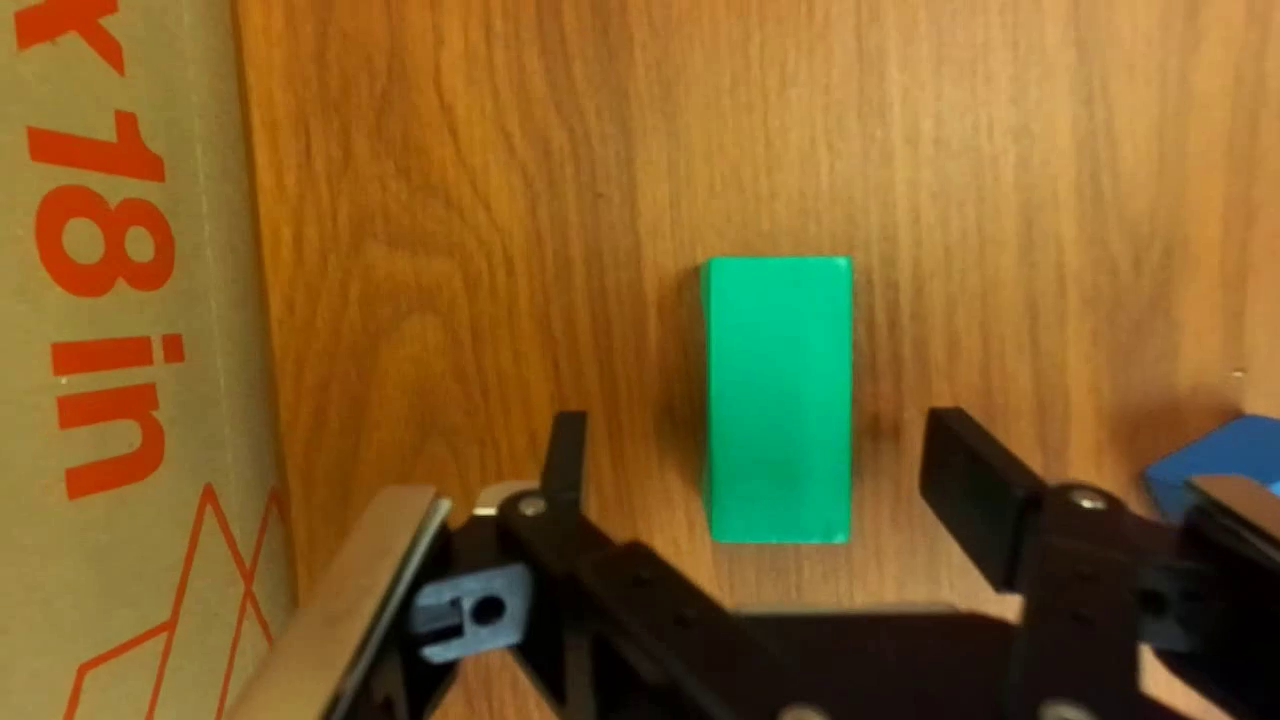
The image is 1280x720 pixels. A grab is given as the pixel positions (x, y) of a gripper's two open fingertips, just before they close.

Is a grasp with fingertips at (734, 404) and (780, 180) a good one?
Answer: No

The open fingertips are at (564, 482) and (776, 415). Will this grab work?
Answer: No

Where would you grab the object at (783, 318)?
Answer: [[660, 393], [870, 391]]

